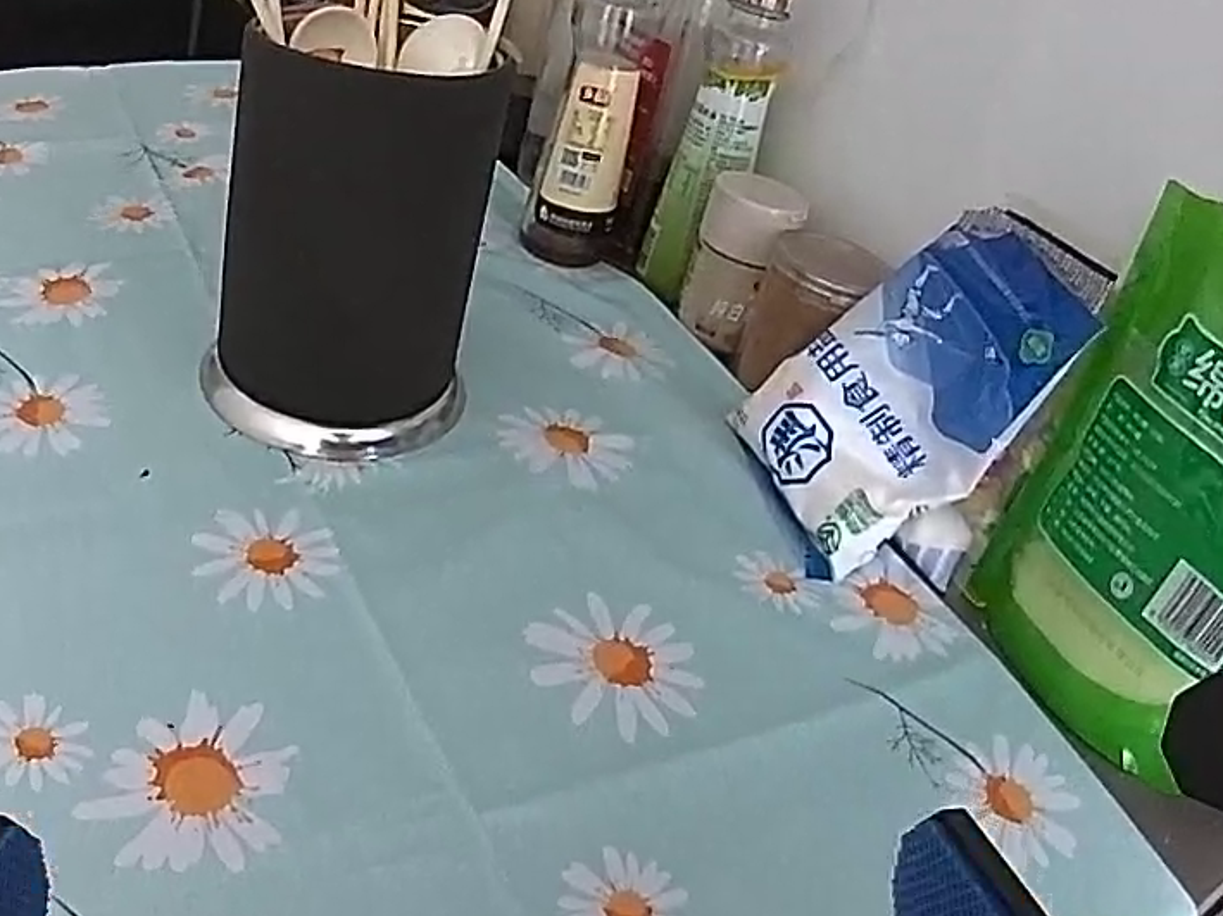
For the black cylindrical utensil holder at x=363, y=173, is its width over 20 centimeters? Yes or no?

No

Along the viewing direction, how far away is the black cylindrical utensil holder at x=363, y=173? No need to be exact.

Approximately 37 centimeters

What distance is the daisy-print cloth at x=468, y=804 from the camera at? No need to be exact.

Approximately 32 centimeters

